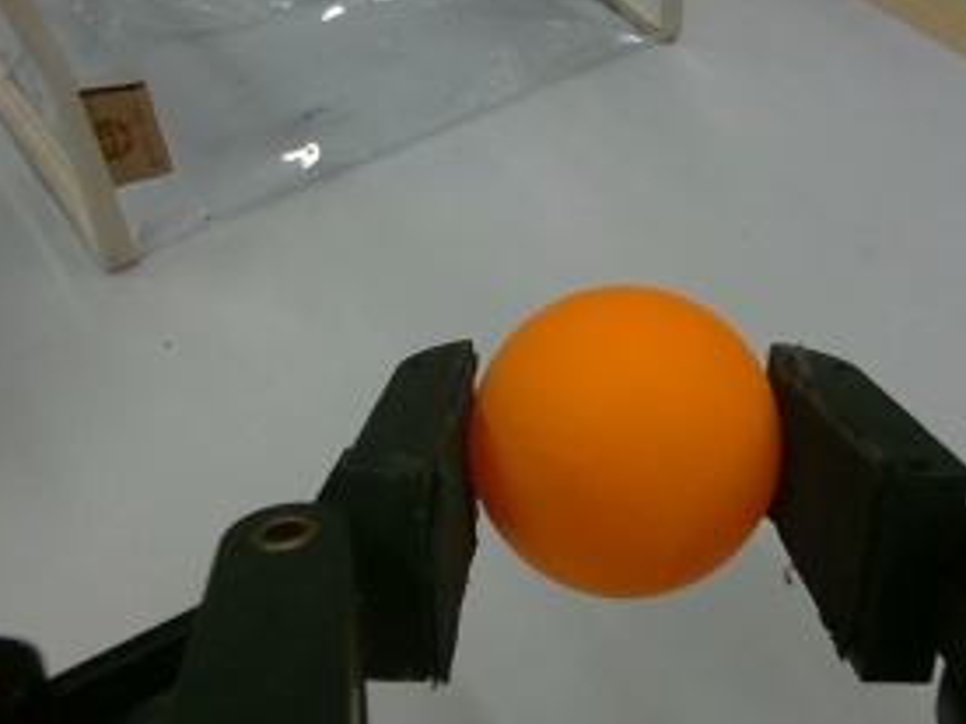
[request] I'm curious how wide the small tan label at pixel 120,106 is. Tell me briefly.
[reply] Roughly 1.6 centimetres.
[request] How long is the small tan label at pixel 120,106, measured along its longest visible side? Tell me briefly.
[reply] Around 2.7 centimetres, longest side.
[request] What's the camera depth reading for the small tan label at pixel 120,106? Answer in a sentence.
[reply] I'd say 20.9 centimetres.
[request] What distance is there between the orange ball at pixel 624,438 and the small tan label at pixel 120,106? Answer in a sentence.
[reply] The distance is about 20.3 centimetres.
